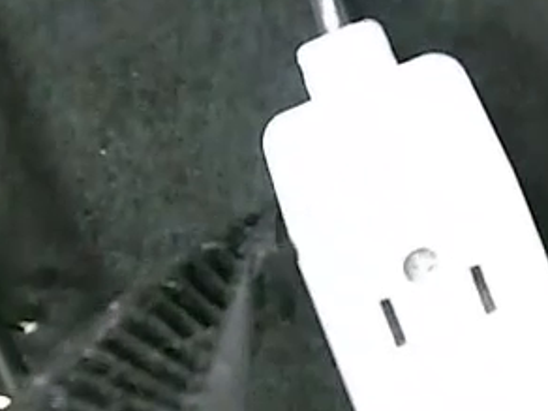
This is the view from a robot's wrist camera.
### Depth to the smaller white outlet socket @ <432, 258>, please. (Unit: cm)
About 10.6 centimeters

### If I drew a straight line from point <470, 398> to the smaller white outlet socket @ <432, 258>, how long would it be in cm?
About 1.7 centimeters

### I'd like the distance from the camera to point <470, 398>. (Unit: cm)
About 10.5 centimeters

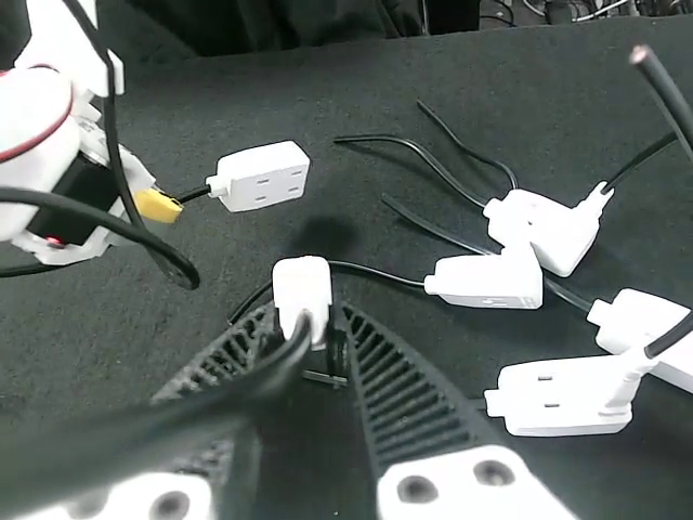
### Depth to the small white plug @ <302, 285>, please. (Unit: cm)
About 13.5 centimeters

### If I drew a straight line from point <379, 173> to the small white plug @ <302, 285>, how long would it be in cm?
About 20.1 centimeters

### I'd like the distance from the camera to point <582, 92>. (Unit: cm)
About 31.6 centimeters

